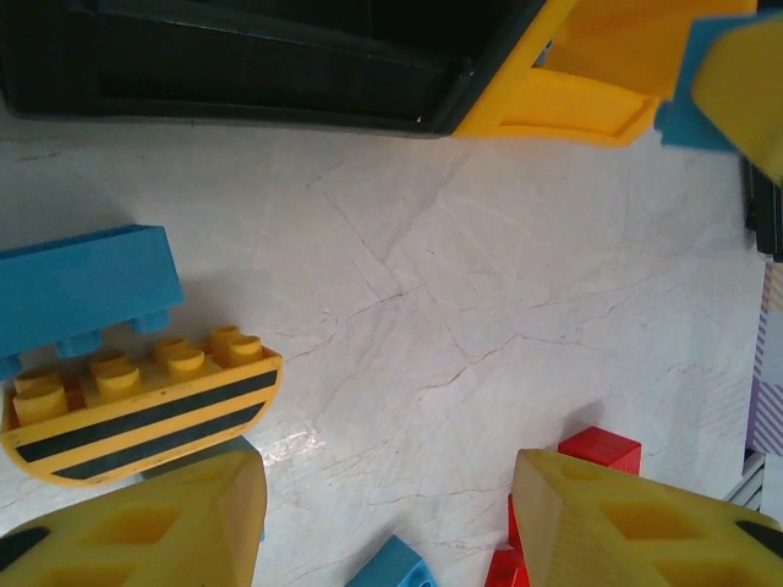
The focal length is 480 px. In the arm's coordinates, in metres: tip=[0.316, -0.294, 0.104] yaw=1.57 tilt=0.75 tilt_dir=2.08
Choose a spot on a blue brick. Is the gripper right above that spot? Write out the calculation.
Blue brick: pixel (69, 287)
Going straight down, the gripper lands at: (268, 406)
Offset right in the image ~ -0.045 m
Offset up in the image ~ 0.036 m
Image right, in the arm's axes = (cos(yaw), sin(yaw)) = (cos(1.57), sin(1.57)) = (0.001, 1.000)
Image up, in the arm's axes = (-sin(yaw), cos(yaw)) = (-1.000, 0.001)
Move = offset right * image right + offset up * image up = -0.045 * (0.001, 1.000) + 0.036 * (-1.000, 0.001) = (-0.036, -0.045) m
New position = tip + move = (0.316, -0.294) + (-0.036, -0.045) = (0.280, -0.339) m
Distance to move = sqrt((-0.036)**2 + (-0.045)**2) = 0.058 m
Lined up (within 0.02 m)? 0.058 >= 0.02, so no
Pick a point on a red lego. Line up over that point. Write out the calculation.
Red lego: pixel (600, 446)
Going straight down, the gripper lands at: (268, 406)
Offset right in the image ~ 0.212 m
Offset up in the image ~ -0.076 m
Image right, in the arm's axes = (cos(yaw), sin(yaw)) = (cos(1.57), sin(1.57)) = (0.001, 1.000)
Image up, in the arm's axes = (-sin(yaw), cos(yaw)) = (-1.000, 0.001)
Move = offset right * image right + offset up * image up = 0.212 * (0.001, 1.000) + (-0.076) * (-1.000, 0.001) = (0.076, 0.212) m
New position = tip + move = (0.316, -0.294) + (0.076, 0.212) = (0.392, -0.082) m
Distance to move = sqrt(0.076**2 + 0.212**2) = 0.225 m
Lined up already (within 0.02 m)? 0.225 >= 0.02, so no
